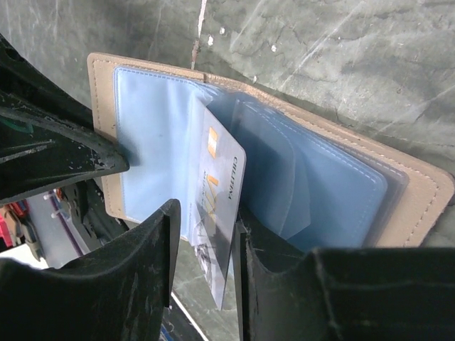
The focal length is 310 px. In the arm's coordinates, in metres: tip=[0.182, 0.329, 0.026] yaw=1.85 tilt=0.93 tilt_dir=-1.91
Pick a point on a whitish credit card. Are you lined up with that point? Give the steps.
Whitish credit card: at (221, 177)
Where the gripper would land if lowered straight down: (205, 207)
Offset right in the image: about 0.016 m
Offset up in the image: about 0.022 m
Image right, in the arm's axes = (cos(yaw), sin(yaw)) = (cos(1.85), sin(1.85)) = (-0.276, 0.961)
Image up, in the arm's axes = (-sin(yaw), cos(yaw)) = (-0.961, -0.276)
Move = offset right * image right + offset up * image up = 0.016 * (-0.276, 0.961) + 0.022 * (-0.961, -0.276) = (-0.026, 0.009) m
Goal = tip + move = (0.182, 0.329) + (-0.026, 0.009) = (0.156, 0.338) m
Length of the move = sqrt((-0.026)^2 + 0.009^2) = 0.028 m
Lined up (within 0.02 m)? 0.028 >= 0.02, so no
